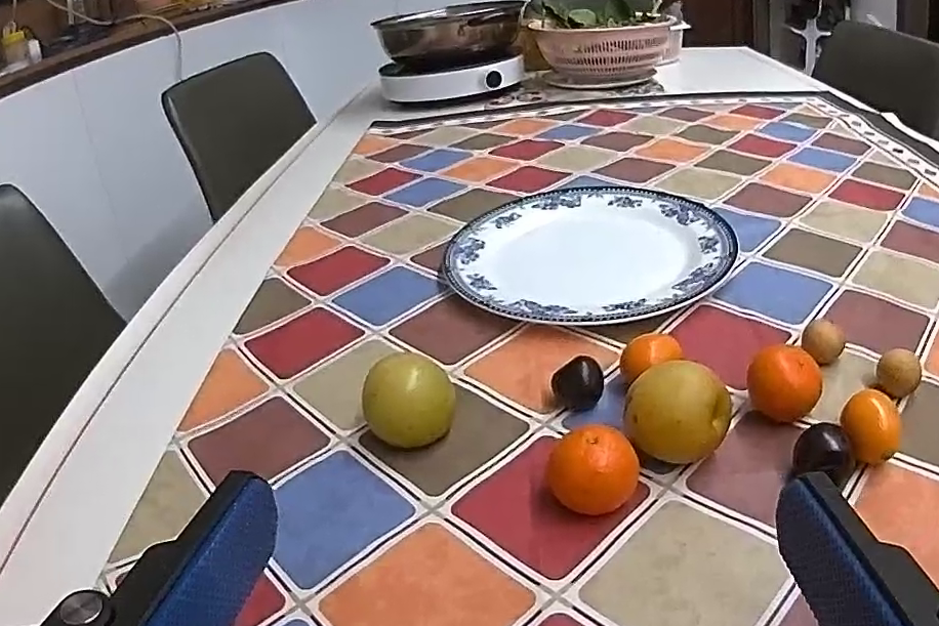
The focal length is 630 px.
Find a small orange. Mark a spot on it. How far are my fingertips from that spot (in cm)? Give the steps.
Where the fingertips would meet: pixel (524, 465), depth ≈ 13.1 cm
Small orange: pixel (593, 471), depth ≈ 25.7 cm
Forward = object depth - fingertip depth = 25.7 - 13.1 = 12.6 cm
Right of the fingertips ≈ 2.8 cm
Down from the fingertips ≈ 3.7 cm
Straight-line distance = √(forward² + right² + down²) = √(12.6² + 2.8² + 3.7²) = 13.4 cm
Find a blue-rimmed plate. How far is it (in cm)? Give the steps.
Pixel: (575, 254)
Edges: (444, 261), (737, 249)
Size in the image = √((737 - 444)² + (261 - 249)²) = 293 px
Actual size ≈ 21.6 cm
Depth = focal length · actual size / size in the image = 630 · 21.6 / 293 = 46.4 cm
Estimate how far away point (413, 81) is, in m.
0.951
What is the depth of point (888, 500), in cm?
24.8
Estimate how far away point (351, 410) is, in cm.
34.9
